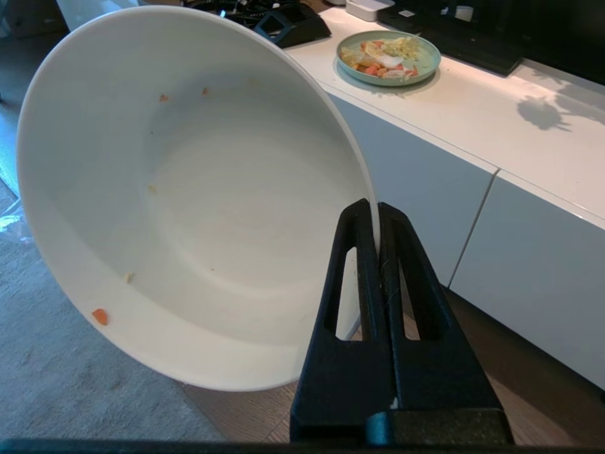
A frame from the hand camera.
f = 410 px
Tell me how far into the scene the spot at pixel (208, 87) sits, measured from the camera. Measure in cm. 15.5
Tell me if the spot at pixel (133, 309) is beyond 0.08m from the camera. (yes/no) Yes.
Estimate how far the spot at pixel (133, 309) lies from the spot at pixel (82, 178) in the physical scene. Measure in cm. 5.5
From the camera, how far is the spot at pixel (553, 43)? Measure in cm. 77.9
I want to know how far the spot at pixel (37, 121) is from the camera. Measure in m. 0.142
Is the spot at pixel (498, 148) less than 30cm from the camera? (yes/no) No.
